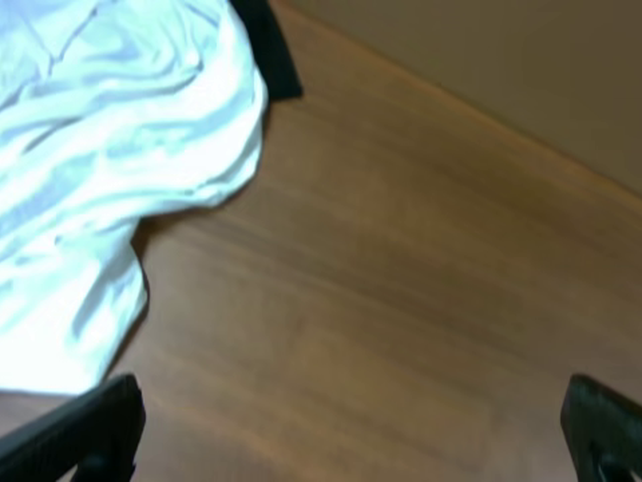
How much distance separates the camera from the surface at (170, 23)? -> 36 cm
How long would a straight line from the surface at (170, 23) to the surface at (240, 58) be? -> 6 cm
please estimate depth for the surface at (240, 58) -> 37 cm
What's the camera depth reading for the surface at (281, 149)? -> 38 cm
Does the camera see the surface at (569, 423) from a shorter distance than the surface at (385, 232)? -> Yes
